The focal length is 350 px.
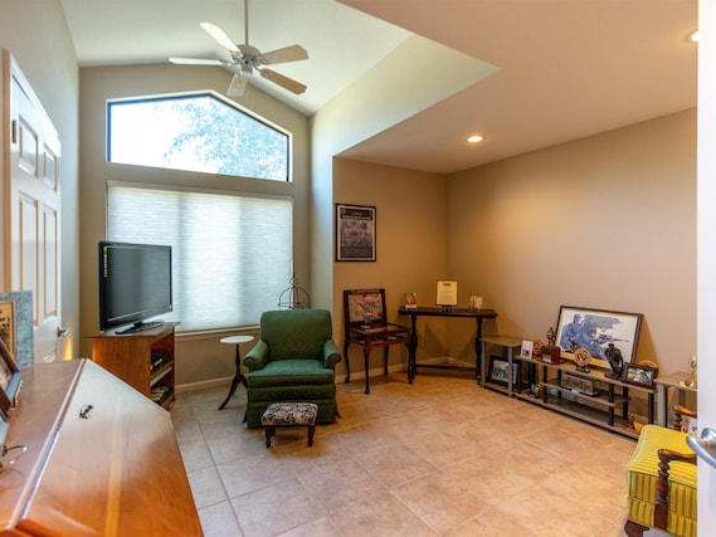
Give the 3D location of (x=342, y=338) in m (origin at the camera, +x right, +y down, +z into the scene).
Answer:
(-0.19, 0.85, 4.21)

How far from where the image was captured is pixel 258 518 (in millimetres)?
1902

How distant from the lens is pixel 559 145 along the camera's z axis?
12.2 feet

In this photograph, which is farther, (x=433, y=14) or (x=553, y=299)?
(x=553, y=299)

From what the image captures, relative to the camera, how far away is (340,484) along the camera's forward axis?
2.21m

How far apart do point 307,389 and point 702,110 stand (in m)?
2.88

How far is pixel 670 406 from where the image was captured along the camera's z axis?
9.31ft

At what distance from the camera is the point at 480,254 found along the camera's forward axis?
4536 millimetres

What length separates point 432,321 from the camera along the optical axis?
4.87 metres

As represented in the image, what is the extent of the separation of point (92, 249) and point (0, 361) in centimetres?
300

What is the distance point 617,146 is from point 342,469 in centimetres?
363

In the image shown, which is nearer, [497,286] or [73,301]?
[73,301]

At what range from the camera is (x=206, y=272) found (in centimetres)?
393

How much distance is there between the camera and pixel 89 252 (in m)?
3.33

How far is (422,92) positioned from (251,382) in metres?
2.80

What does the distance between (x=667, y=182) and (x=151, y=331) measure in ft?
14.6

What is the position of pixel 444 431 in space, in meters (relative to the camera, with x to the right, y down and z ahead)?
(0.72, 1.37, 2.94)

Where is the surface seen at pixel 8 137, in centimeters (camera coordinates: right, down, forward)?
(-148, -55, 142)

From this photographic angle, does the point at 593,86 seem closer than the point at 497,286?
Yes

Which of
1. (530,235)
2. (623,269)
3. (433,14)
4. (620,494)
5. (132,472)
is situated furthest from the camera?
(530,235)

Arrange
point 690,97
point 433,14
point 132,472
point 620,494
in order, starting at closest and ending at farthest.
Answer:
point 132,472 → point 433,14 → point 620,494 → point 690,97

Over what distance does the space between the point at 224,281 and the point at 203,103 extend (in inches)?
81.8

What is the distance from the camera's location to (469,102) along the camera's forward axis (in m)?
2.70
